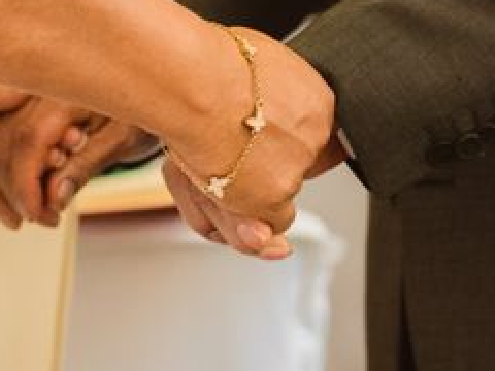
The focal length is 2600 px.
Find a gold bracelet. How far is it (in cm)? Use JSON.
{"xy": [248, 124], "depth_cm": 128.9}
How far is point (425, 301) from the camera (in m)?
1.398
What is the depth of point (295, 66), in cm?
131.0
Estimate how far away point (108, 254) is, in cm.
194.5
